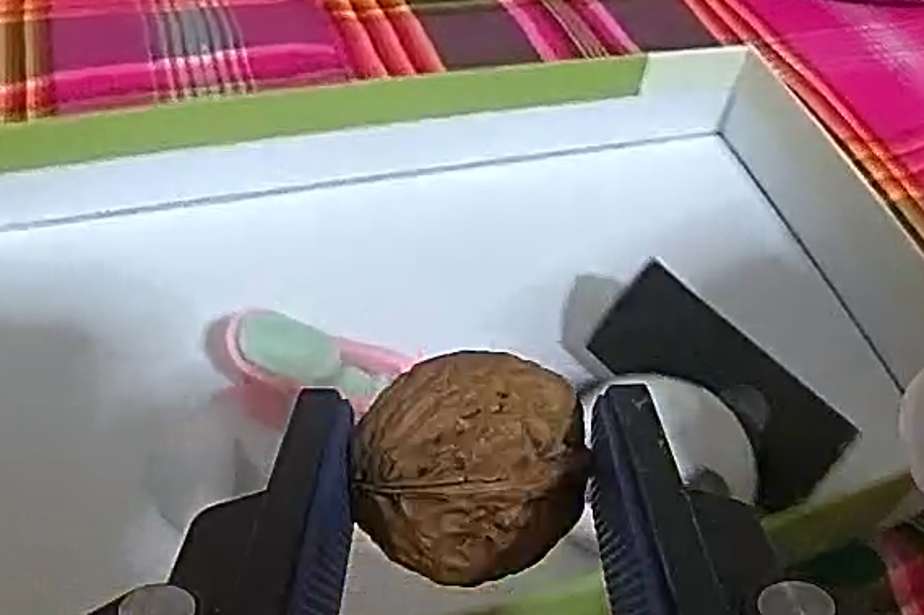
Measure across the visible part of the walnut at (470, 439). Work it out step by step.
Real size ≈ 2.8 cm
Edge pixels: (470, 351), (470, 586)
Apparent size = 586 - 351 = 235 px
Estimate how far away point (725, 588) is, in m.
0.080
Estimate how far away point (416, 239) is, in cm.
27.2
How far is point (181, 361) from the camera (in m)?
0.231
